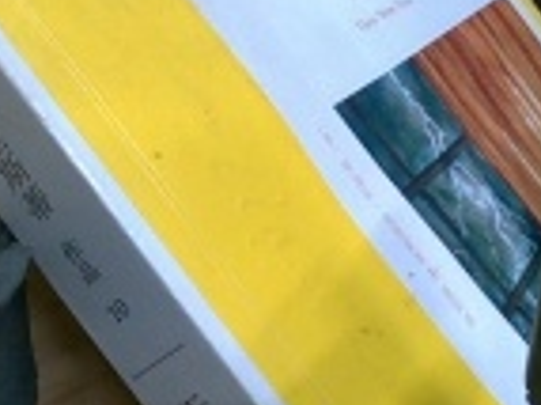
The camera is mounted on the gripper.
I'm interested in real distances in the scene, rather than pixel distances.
Next, the distance between the point at (512, 134) and the point at (39, 141). About 105mm apart.
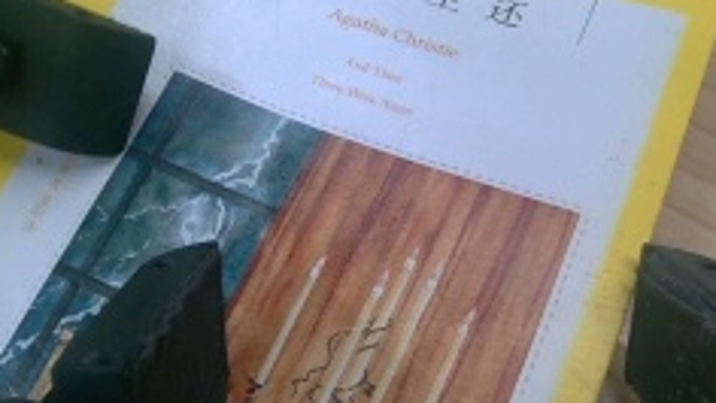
Next, the distance between the point at (162, 162) and the point at (374, 362). About 49mm apart.
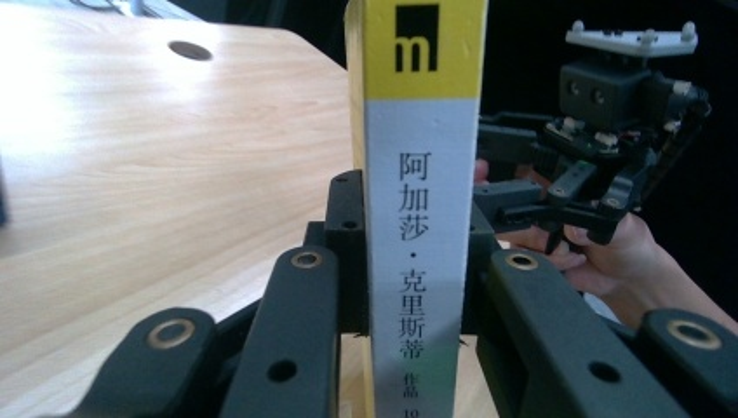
Next, the distance between the point at (573, 260) and the point at (436, 392). About 230mm apart.
